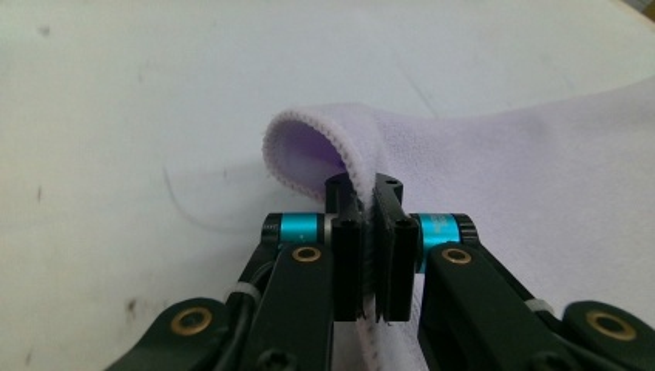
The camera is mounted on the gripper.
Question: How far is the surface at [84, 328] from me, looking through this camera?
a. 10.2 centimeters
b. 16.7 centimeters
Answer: a

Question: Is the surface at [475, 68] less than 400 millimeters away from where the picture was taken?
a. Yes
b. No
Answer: a

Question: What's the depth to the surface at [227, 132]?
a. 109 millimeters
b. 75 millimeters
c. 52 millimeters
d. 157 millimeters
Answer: d

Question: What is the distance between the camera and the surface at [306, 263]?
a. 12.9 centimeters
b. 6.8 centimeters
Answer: b

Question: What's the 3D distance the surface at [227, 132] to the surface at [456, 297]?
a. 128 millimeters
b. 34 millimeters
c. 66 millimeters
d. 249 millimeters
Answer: a

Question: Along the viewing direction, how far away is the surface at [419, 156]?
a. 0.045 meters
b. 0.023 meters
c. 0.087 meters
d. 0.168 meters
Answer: d

